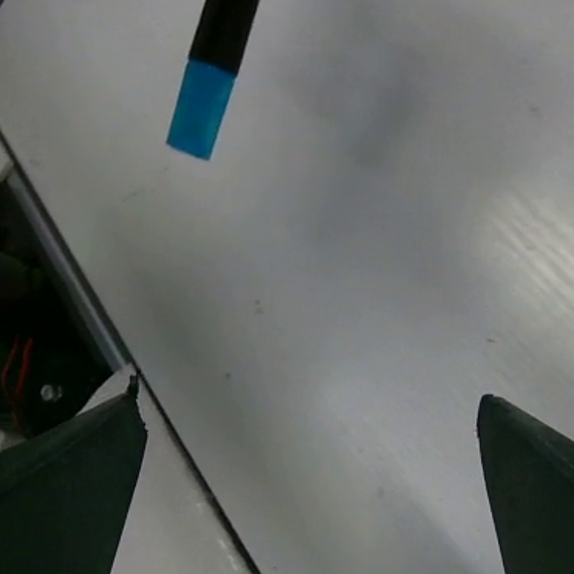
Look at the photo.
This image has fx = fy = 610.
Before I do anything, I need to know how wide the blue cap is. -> 18 mm.
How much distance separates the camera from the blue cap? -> 222 mm.
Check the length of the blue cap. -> 32 mm.
